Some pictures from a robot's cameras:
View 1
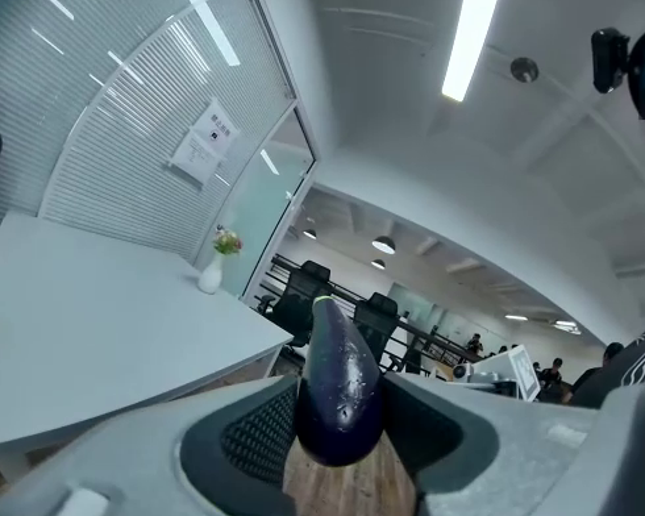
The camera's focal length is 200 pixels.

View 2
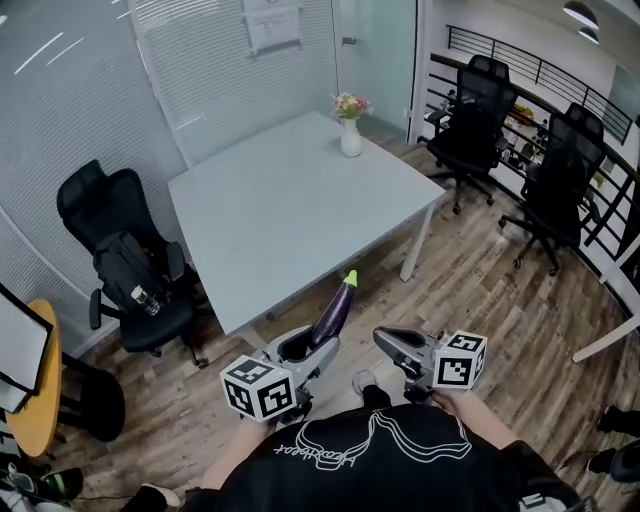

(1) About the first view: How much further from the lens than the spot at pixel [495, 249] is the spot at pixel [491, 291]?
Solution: 7.2ft.
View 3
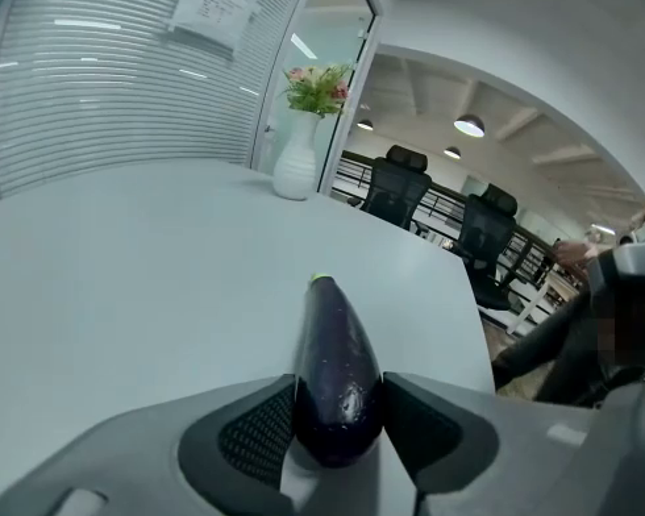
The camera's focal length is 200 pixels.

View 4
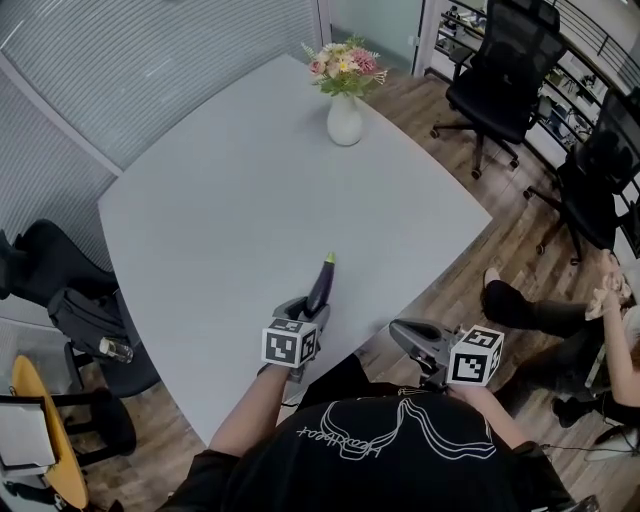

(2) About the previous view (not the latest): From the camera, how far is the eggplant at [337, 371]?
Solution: 0.3ft.
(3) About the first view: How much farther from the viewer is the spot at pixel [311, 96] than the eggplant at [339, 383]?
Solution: By about 5.6ft.
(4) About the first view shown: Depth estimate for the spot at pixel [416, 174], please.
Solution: I'd say 8.3ft.
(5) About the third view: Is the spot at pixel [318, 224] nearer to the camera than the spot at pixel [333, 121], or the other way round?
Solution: The spot at pixel [318, 224] is in front.
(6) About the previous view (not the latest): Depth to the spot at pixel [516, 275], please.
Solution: About 3.7ft.
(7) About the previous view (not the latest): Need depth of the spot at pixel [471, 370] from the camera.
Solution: 0.5ft from the camera.
